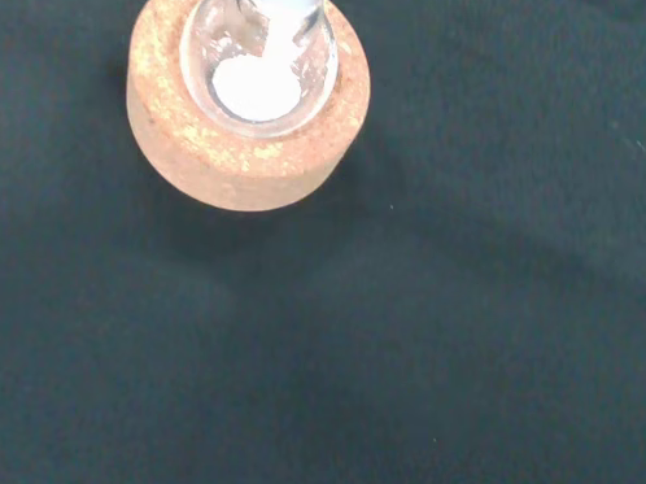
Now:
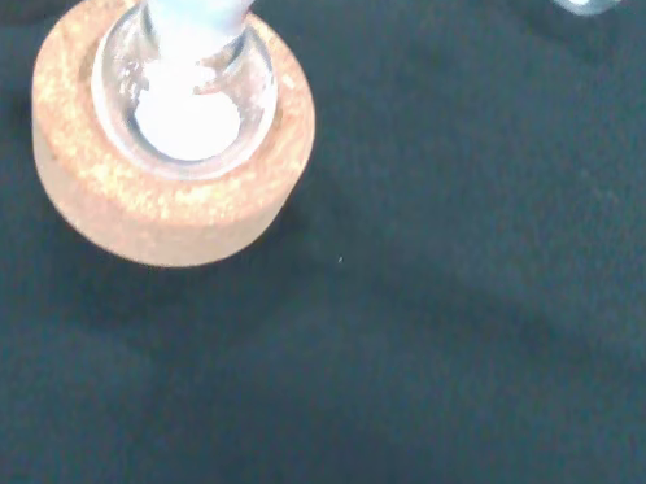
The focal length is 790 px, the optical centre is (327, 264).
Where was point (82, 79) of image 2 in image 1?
[171, 53]
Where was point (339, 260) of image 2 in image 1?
[390, 206]
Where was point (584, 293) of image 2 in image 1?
[611, 235]
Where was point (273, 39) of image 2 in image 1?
[332, 10]
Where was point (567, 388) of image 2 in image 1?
[594, 319]
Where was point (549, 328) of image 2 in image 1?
[579, 267]
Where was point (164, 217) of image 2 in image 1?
[244, 170]
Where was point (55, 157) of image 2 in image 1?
[152, 121]
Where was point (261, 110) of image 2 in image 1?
[324, 75]
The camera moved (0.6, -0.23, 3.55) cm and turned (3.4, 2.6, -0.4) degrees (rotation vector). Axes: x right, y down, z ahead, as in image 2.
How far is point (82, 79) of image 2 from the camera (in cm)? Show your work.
Match in image 1: (171, 53)
Lens distortion: small
With the camera's turn undone = (171, 53) rotated by (-3.4, -2.6, 0.4) degrees = (137, 99)
Parallax in x = 137 - 82 = 55 px
Pixels from centre = 137 - 327 = -190 px
Depth = (focal length * move right - pixels from centre * move ahead) / parallax = (790 * 0.6 - (-190) * 3.55) / 55 = (474 - (-674.5)) / 55 = 1148.5 / 55 = 20.9 cm
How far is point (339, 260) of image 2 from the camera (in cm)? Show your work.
Match in image 1: (390, 206)
Lens distortion: small
With the camera's turn undone = (390, 206) rotated by (-3.4, -2.6, 0.4) degrees = (354, 253)
Parallax in x = 354 - 339 = 15 px
Pixels from centre = 354 - 327 = 27 px
Depth = (focal length * move right - pixels from centre * move ahead) / parallax = (790 * 0.6 - 27 * 3.55) / 15 = (474 - 95.85) / 15 = 378.15 / 15 = 25.2 cm
